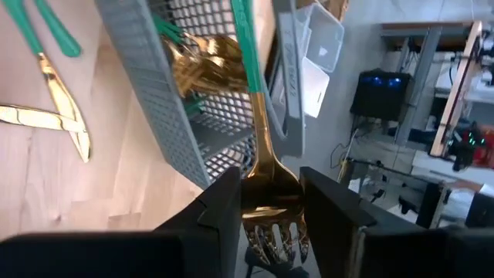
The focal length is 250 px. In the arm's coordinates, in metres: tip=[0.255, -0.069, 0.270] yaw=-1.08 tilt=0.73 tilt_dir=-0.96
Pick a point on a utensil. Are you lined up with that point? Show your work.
Utensil: pixel (272, 188)
Spot straight below the gripper: (271, 180)
Gap right in the picture ≈ -0.004 m
Gap up in the picture ≈ 0.000 m
Picture right, in the arm's axes = (cos(yaw), sin(yaw)) = (cos(-1.08), sin(-1.08)) = (0.471, -0.882)
Picture up, in the arm's axes = (-sin(yaw), cos(yaw)) = (0.882, 0.471)
Move = gap right × picture right + gap up × picture up = -0.004 × (0.471, -0.882) + 0.000 × (0.882, 0.471) = (-0.002, 0.004) m
Target = tip + move = (0.255, -0.069) + (-0.002, 0.004) = (0.253, -0.065) m
Distance to move = √((-0.002)² + 0.004²) = 0.004 m
Lined up (within 0.02 m)? 0.004 < 0.02, so yes
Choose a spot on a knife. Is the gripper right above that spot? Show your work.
Knife: pixel (18, 115)
Spot straight below the gripper: (271, 180)
Gap right in the picture ≈ -0.085 m
Gap up in the picture ≈ -0.001 m
Picture right, in the arm's axes = (cos(yaw), sin(yaw)) = (cos(-1.08), sin(-1.08)) = (0.471, -0.882)
Picture up, in the arm's axes = (-sin(yaw), cos(yaw)) = (0.882, 0.471)
Move = gap right × picture right + gap up × picture up = -0.085 × (0.471, -0.882) + (-0.001) × (0.882, 0.471) = (-0.041, 0.074) m
Target = tip + move = (0.255, -0.069) + (-0.041, 0.074) = (0.214, 0.005) m
Distance to move = √((-0.041)² + 0.074²) = 0.085 m
Lined up (within 0.02 m)? 0.085 ≥ 0.02, so no
